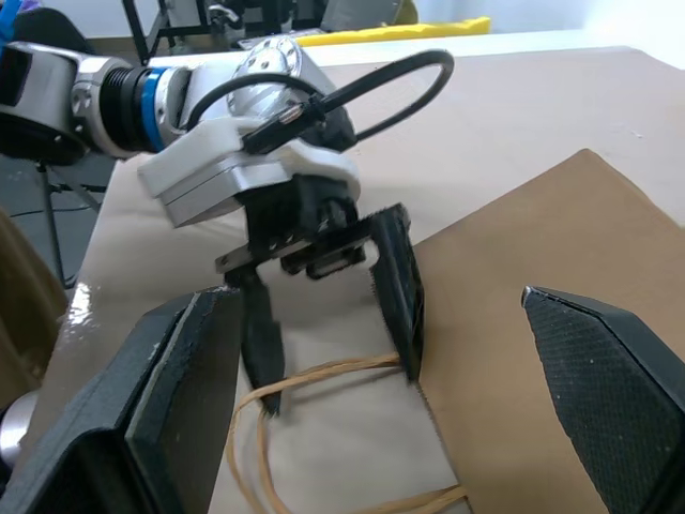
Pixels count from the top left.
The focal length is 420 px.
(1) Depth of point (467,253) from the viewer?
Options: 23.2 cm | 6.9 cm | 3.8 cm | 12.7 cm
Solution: 23.2 cm
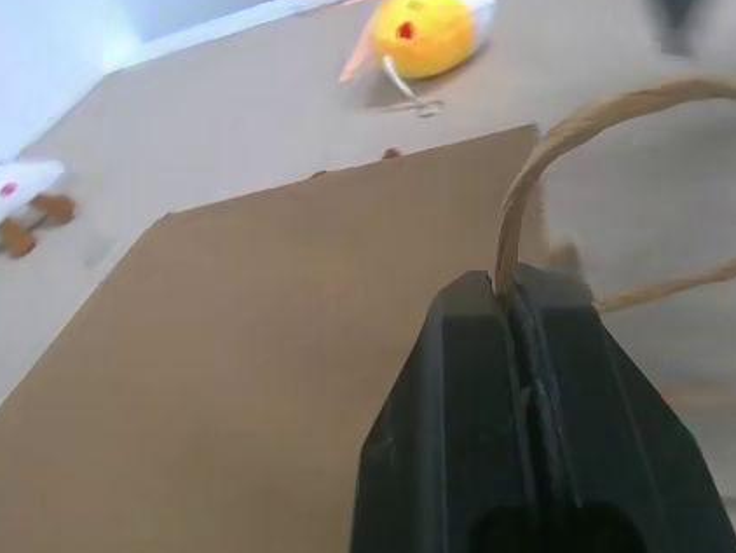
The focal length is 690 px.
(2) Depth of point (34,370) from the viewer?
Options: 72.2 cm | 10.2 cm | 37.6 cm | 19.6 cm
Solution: 19.6 cm
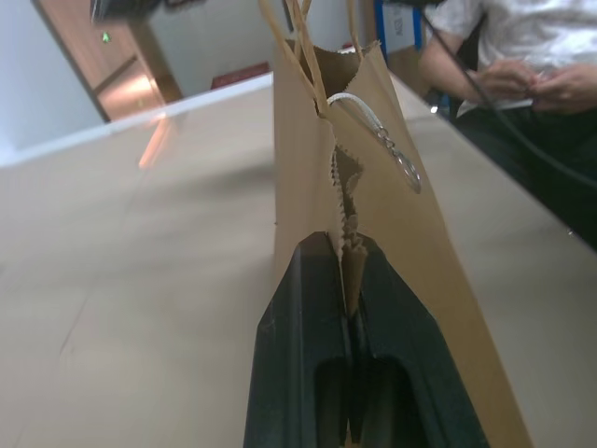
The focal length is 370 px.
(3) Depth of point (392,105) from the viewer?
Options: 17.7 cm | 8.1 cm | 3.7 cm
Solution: 17.7 cm
